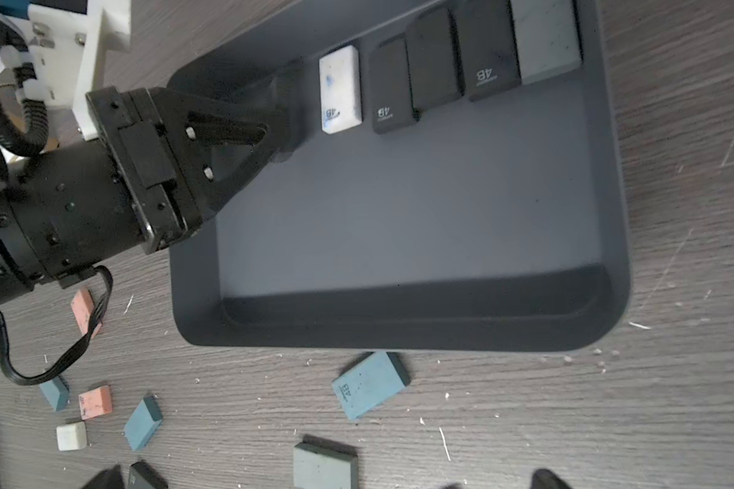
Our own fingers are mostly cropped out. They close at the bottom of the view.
How big a vertical shift, in the end effector's frame, aims the gripper at the grey eraser? It's 91 millimeters up.
how far away is the grey eraser from the camera in this shot About 196 millimeters.
Where does the grey eraser sit, left or right, with respect to the gripper? Right, I think.
